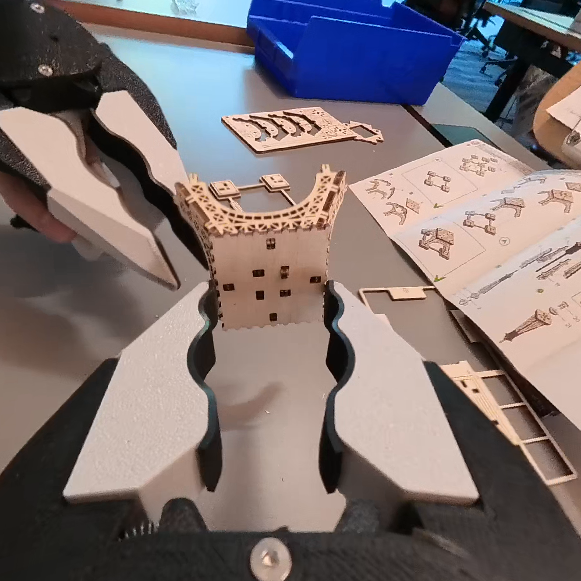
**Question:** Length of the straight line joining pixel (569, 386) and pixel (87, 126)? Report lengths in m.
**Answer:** 0.330

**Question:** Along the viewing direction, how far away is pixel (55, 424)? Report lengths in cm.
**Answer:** 6.9

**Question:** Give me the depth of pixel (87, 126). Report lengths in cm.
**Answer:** 18.7

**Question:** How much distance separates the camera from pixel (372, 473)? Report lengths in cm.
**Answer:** 6.4

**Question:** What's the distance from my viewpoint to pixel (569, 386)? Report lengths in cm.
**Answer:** 23.9

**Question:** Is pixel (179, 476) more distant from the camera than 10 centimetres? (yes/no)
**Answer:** no

